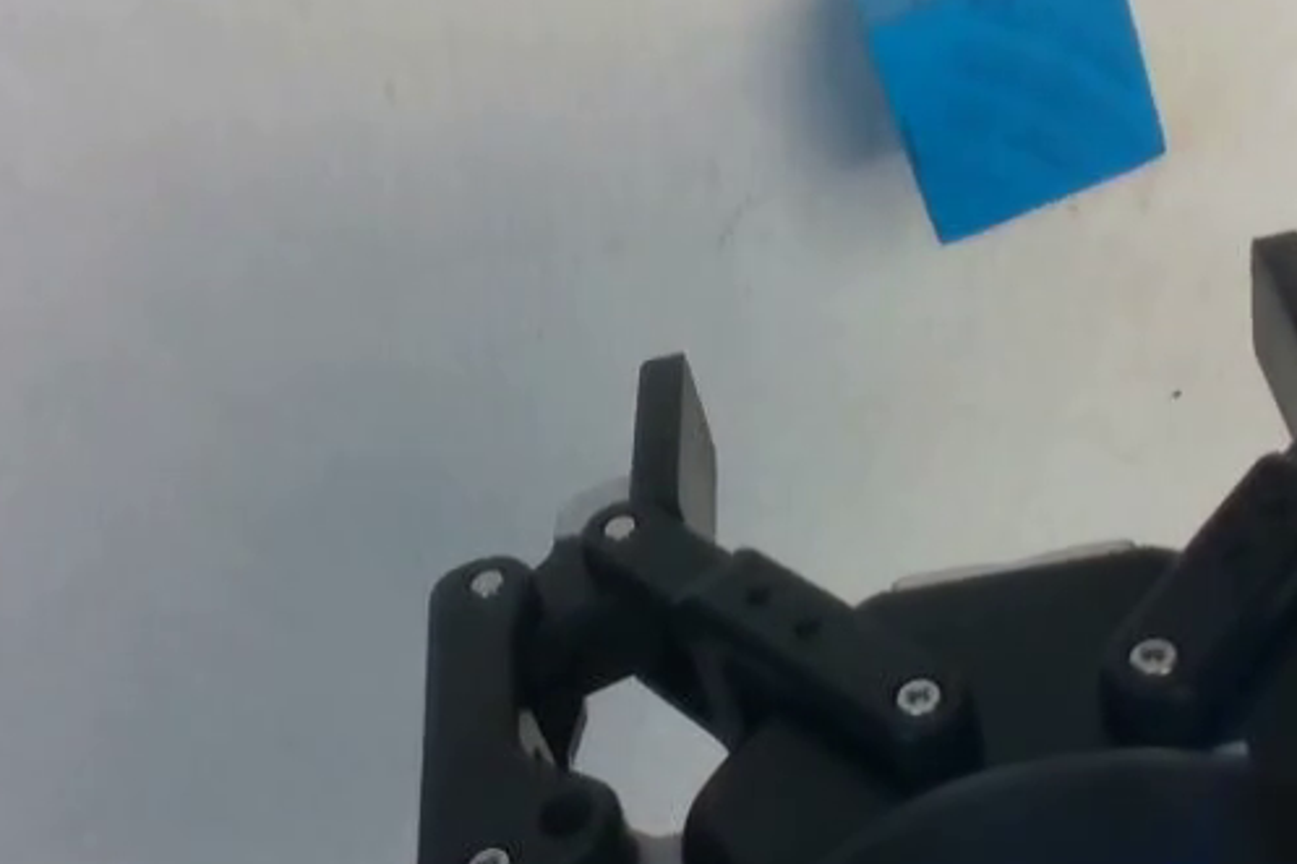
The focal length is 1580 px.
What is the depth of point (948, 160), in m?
0.316
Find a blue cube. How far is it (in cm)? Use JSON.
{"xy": [992, 3], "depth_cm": 29.8}
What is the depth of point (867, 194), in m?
0.376
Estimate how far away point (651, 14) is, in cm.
34.9
